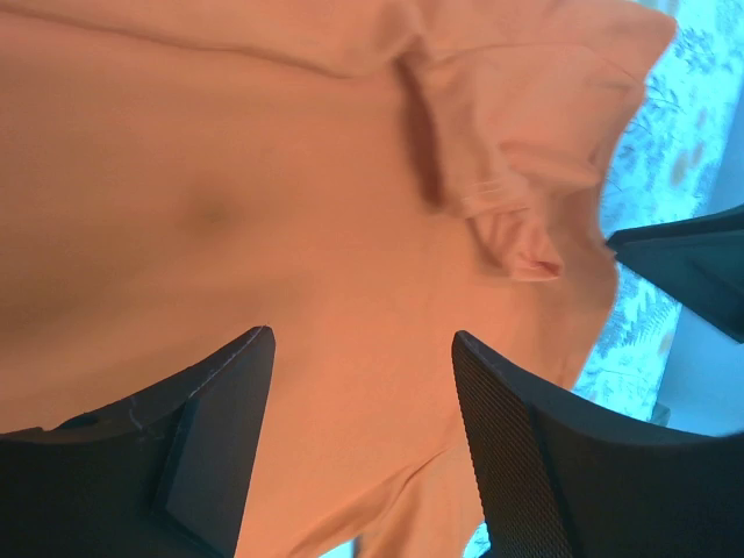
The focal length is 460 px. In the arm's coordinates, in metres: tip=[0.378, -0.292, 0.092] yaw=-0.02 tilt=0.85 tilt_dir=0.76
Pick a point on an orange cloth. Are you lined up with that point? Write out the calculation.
Orange cloth: at (223, 167)
Spot straight below the gripper: (259, 284)
Offset right in the image ≈ -0.013 m
Offset up in the image ≈ 0.051 m
Image right, in the arm's axes = (cos(yaw), sin(yaw)) = (cos(-0.02), sin(-0.02)) = (1.000, -0.020)
Image up, in the arm's axes = (-sin(yaw), cos(yaw)) = (0.020, 1.000)
Move = offset right × image right + offset up × image up = -0.013 × (1.000, -0.020) + 0.051 × (0.020, 1.000) = (-0.012, 0.051) m
New position = tip + move = (0.378, -0.292) + (-0.012, 0.051) = (0.366, -0.241) m
Distance to move = √((-0.012)² + 0.051²) = 0.052 m
Lined up (within 0.02 m)? 0.052 ≥ 0.02, so no
